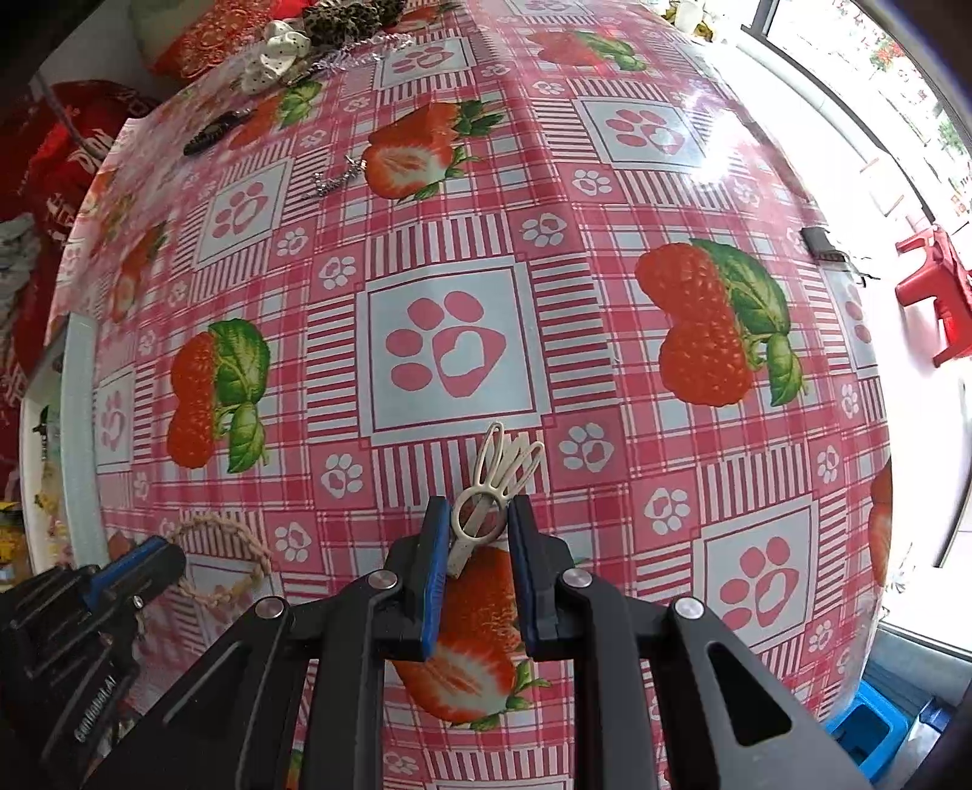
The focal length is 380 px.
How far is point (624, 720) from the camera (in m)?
0.04
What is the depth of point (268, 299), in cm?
16.5
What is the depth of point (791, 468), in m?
0.12
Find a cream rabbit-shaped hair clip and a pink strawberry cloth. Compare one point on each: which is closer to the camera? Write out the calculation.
Cream rabbit-shaped hair clip: at (497, 484), depth: about 12.7 cm
Pink strawberry cloth: at (487, 295), depth: about 14.9 cm
Depths: 12.7 < 14.9
Closer: cream rabbit-shaped hair clip
